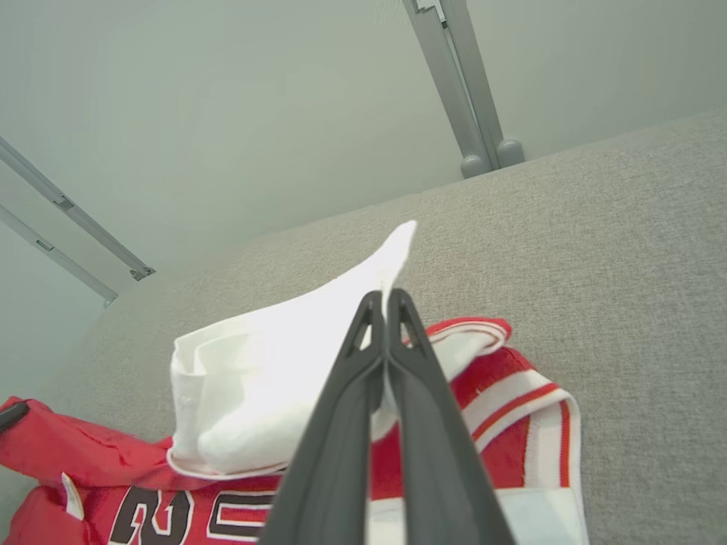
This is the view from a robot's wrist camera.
Q: Depth check: which is nearer the camera, the spot at pixel x=150, y=442 or the grey metal post at x=464, y=91?
A: spot at pixel x=150, y=442
Q: Depth check: which is nearer the camera, the garment at x=116, y=461 or the spot at pixel x=592, y=20?
A: garment at x=116, y=461
Q: Depth check: which is nearer the camera, the spot at pixel x=361, y=123 or the spot at pixel x=588, y=461?
A: spot at pixel x=588, y=461
Q: Depth check: which is nearer the camera, the spot at pixel x=245, y=259 or the spot at pixel x=697, y=325?
A: spot at pixel x=697, y=325
Q: Depth of the spot at pixel x=32, y=217 from the viewer? (in millimetres) Digits only.
A: 826
